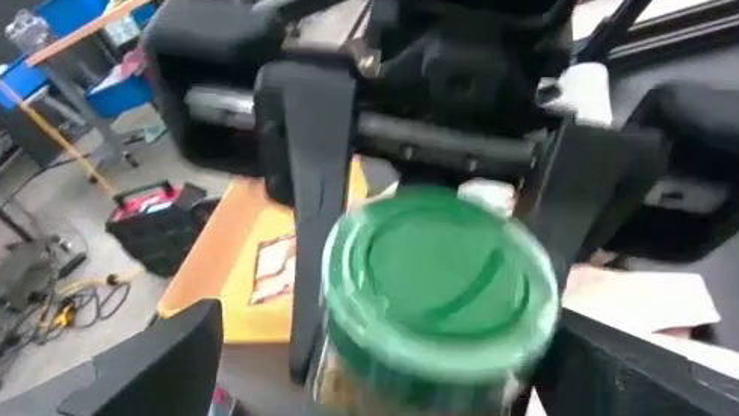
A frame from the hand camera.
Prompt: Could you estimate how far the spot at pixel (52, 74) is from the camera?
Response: about 3284 mm

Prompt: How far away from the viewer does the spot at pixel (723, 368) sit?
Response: about 314 mm

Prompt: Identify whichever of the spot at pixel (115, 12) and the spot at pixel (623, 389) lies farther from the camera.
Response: the spot at pixel (115, 12)

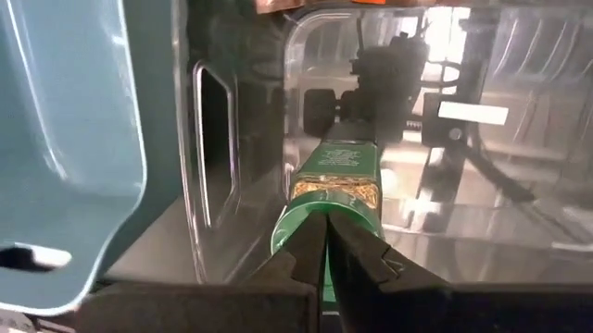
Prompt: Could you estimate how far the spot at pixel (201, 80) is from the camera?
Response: about 122 mm

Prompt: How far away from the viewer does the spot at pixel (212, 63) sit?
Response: about 128 mm

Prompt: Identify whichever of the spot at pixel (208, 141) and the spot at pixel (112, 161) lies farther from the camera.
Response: the spot at pixel (112, 161)

